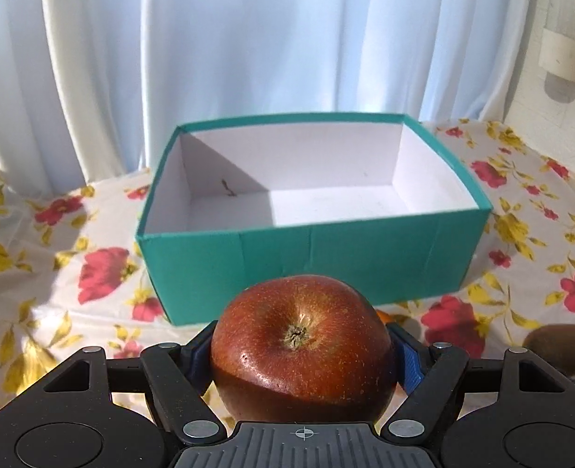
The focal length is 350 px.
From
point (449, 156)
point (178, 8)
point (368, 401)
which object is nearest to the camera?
point (368, 401)

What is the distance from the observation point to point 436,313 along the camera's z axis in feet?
1.008

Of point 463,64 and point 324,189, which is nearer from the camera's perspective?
point 324,189

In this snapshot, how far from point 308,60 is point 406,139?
8.17 inches

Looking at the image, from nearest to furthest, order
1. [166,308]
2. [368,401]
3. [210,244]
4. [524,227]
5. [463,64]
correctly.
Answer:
[368,401]
[210,244]
[166,308]
[524,227]
[463,64]

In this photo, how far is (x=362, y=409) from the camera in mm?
92

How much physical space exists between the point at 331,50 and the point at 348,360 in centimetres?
51.6

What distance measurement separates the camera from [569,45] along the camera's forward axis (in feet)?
1.259

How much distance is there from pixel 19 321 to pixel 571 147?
93.0 centimetres

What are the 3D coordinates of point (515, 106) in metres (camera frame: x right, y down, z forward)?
(0.510, -0.293, 0.628)

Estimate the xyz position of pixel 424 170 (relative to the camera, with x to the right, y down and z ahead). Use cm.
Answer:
(16.1, -7.6, 38.5)

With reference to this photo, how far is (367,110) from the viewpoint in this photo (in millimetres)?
587

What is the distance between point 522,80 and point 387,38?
360 millimetres

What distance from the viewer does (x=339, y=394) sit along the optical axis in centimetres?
9.0

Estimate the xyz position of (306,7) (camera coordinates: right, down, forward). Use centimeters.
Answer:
(2.5, -33.5, 43.7)

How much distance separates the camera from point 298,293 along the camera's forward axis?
4.33 inches

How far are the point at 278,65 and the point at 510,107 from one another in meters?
0.545

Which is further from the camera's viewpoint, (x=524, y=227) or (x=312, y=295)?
(x=524, y=227)

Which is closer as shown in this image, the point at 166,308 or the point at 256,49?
the point at 166,308

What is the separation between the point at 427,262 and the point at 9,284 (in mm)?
462

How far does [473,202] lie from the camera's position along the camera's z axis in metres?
0.286

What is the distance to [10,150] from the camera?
1.327 ft

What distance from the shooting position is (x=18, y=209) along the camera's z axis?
41.1 cm
